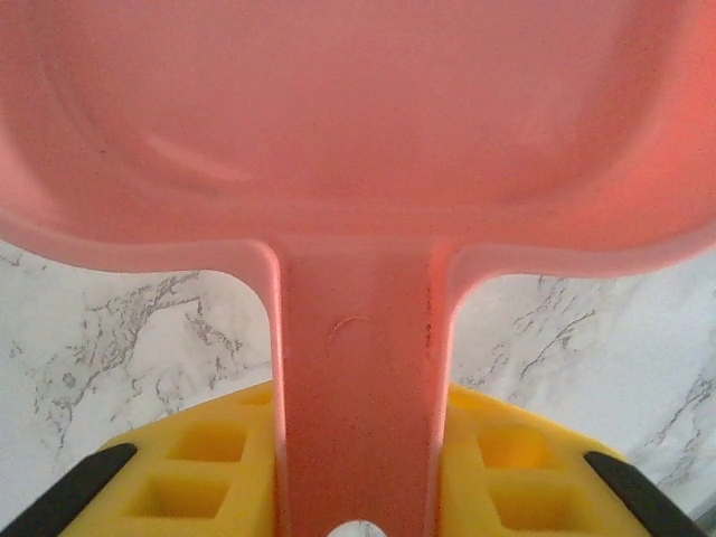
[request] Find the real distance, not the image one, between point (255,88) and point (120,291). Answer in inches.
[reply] 2.8 in
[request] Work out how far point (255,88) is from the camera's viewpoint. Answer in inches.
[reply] 3.5 in
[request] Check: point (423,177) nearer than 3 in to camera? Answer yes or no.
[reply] No
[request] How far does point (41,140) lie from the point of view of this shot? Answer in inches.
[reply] 3.0 in
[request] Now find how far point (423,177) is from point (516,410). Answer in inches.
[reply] 1.9 in
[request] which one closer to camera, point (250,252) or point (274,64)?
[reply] Point (250,252)
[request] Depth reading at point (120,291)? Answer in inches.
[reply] 4.8 in
